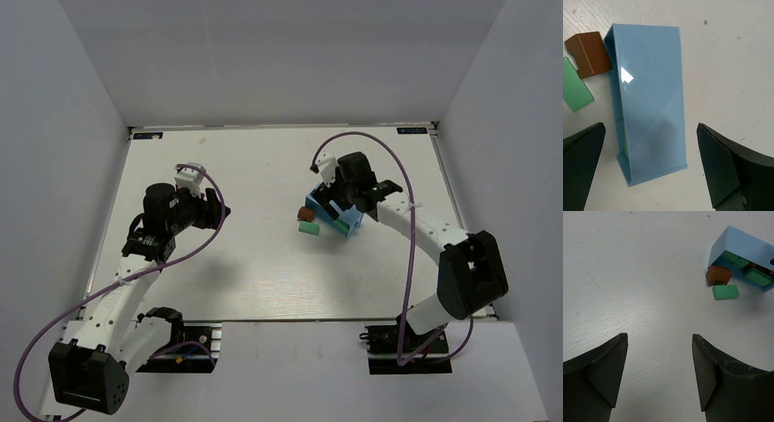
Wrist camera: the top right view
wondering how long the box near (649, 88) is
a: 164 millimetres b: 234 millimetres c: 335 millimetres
a
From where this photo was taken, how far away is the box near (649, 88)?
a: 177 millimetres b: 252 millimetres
a
